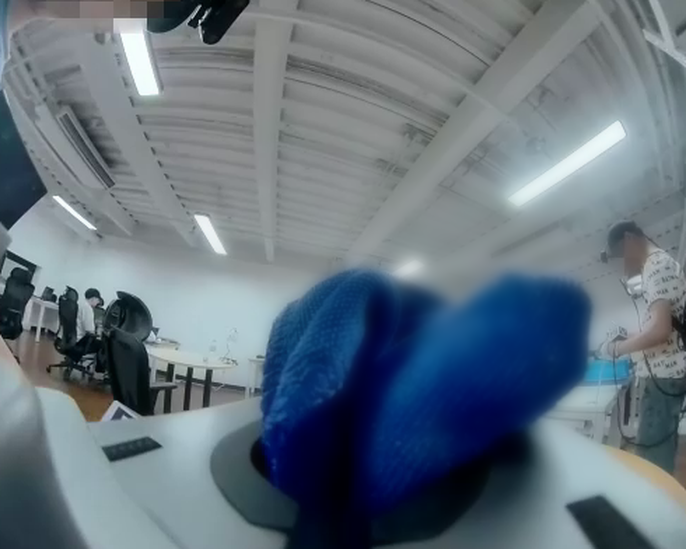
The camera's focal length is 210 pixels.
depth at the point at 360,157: 187 cm
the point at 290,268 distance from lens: 377 cm
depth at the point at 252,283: 356 cm
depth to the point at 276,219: 292 cm
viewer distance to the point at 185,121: 156 cm
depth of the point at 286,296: 367 cm
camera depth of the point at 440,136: 146 cm
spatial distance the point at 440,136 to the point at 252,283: 342 cm
